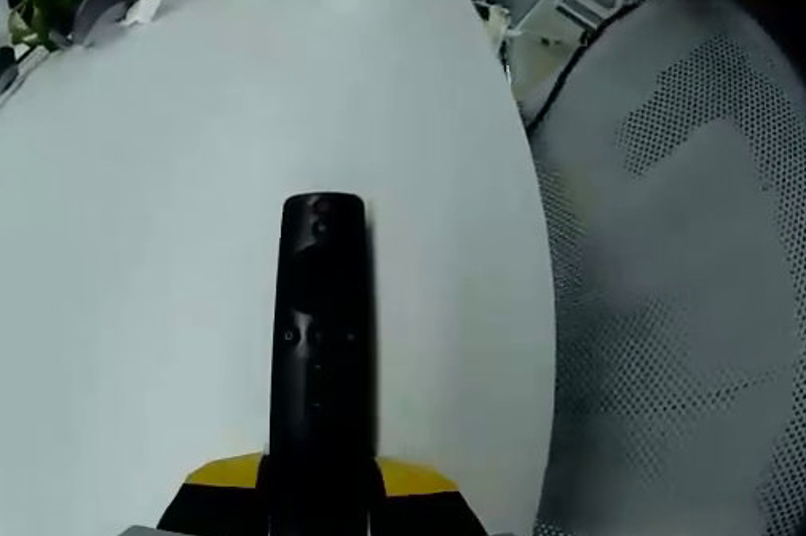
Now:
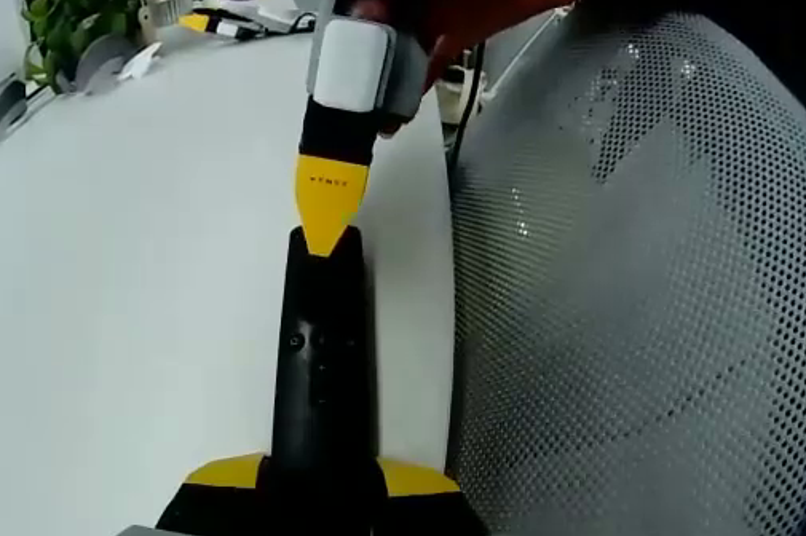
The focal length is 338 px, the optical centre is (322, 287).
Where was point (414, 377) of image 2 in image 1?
[522, 361]
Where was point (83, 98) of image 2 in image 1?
[82, 51]
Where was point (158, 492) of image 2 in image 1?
hidden
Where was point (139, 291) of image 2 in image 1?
[216, 281]
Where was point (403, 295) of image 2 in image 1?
[506, 275]
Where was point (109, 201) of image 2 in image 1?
[147, 168]
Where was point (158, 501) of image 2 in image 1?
hidden
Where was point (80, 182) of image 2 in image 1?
[103, 146]
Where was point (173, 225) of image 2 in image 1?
[241, 195]
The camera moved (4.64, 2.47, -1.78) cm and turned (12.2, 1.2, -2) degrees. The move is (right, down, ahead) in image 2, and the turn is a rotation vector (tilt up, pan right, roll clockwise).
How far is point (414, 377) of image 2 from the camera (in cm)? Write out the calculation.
In image 1: (522, 361)
Lens distortion: too large to triangulate
Estimated depth ≈ 14.1 cm
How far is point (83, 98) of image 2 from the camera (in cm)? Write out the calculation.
In image 1: (82, 51)
Lens distortion: too large to triangulate
Estimated depth ≈ 36.1 cm
